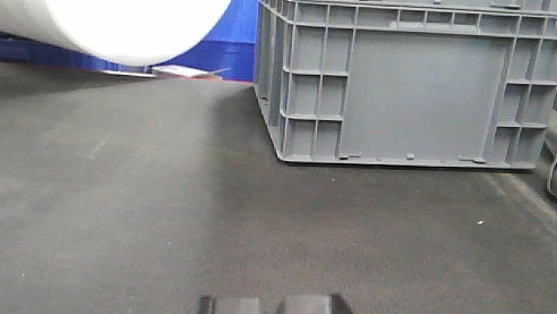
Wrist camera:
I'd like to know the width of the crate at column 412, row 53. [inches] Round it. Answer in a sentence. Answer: Measured across, the crate at column 412, row 53 comes to 9 inches.
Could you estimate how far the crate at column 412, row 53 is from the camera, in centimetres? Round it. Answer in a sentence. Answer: Relative to the camera, the crate at column 412, row 53 sits at a depth of 80 centimetres.
